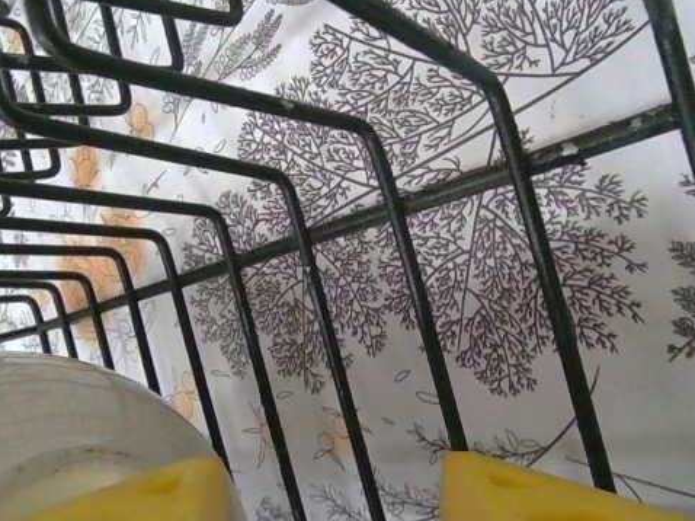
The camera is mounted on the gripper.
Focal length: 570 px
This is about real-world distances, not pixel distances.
As the crow flies, the spot at x=547, y=165 to the spot at x=689, y=232 is 2.9 centimeters.
Measured from the camera, the spot at x=122, y=336 is 23.3 centimeters away.
Seen from the camera, the spot at x=77, y=347 lies at a depth of 25.9 centimeters.
The distance separating the spot at x=42, y=502 and the spot at x=92, y=322 is roughly 17.6 centimeters.
The spot at x=92, y=322 is at a depth of 24.7 centimeters.
Between the spot at x=547, y=165 and the spot at x=198, y=251, the one closer to the camera is the spot at x=547, y=165.
The distance between the lens and the spot at x=689, y=232 is 10.5 centimeters.
The camera sees the spot at x=42, y=502 at a depth of 8.4 centimeters.
